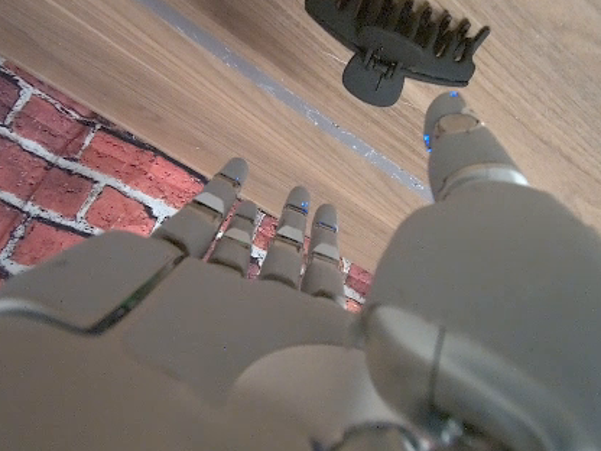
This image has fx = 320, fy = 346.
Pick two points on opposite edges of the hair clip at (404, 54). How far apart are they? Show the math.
Physical size ≈ 10.7 cm
Edges: (306, 7), (467, 84)
Apparent size = √((467 - 306)² + (84 - 7)²) = 178 px
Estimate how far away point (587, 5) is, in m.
0.17
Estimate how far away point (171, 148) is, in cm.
47.3
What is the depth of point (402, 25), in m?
0.19
